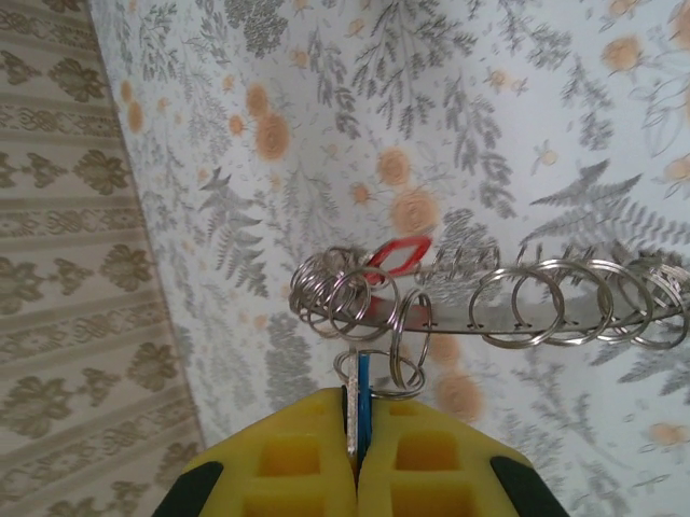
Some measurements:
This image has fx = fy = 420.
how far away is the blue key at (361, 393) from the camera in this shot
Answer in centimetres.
Maybe 7.9 centimetres.
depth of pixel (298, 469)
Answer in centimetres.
It's 7.2 centimetres away.
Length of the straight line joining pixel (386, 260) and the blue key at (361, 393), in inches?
Roughly 10.7 inches in a straight line.
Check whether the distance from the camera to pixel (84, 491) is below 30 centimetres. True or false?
false
